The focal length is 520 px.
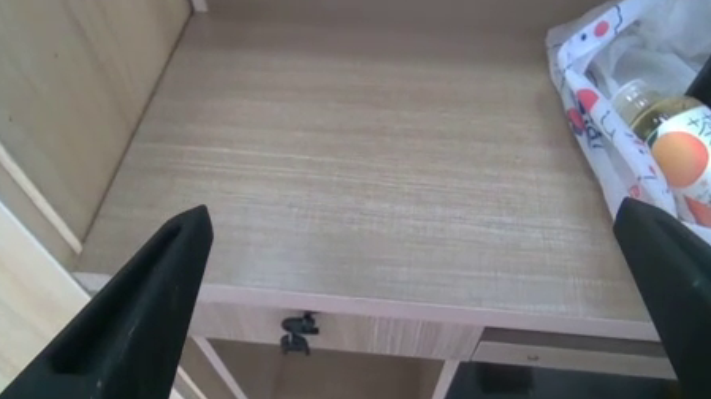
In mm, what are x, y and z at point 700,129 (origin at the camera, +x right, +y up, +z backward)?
(257, 52, -396)

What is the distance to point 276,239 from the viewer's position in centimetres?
40.1

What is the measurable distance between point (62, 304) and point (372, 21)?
15.93 inches

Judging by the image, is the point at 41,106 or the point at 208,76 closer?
the point at 41,106

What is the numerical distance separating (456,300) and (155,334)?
0.30 meters

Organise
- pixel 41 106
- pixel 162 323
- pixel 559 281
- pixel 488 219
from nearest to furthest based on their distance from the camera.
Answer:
pixel 162 323, pixel 41 106, pixel 559 281, pixel 488 219

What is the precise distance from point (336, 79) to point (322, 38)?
66 millimetres

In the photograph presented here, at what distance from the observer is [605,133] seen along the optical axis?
0.39 metres

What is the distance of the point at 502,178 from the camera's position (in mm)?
443

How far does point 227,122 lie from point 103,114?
3.93 inches

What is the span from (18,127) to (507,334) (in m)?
0.39

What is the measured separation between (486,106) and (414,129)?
7.5cm

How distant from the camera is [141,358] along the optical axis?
9.0cm

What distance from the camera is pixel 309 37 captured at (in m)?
0.56

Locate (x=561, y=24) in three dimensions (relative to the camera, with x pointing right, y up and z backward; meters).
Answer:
(0.207, 0.175, -0.547)

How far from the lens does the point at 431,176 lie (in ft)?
1.45

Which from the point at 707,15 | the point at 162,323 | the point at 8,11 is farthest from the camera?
the point at 707,15

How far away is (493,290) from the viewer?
37.6cm

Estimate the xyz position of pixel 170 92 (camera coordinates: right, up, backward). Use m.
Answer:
(-0.171, 0.097, -0.500)

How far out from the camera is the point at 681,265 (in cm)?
10.2

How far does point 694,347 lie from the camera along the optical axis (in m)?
0.10

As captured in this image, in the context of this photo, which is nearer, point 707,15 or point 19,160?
point 19,160

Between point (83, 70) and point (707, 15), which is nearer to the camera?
point (83, 70)
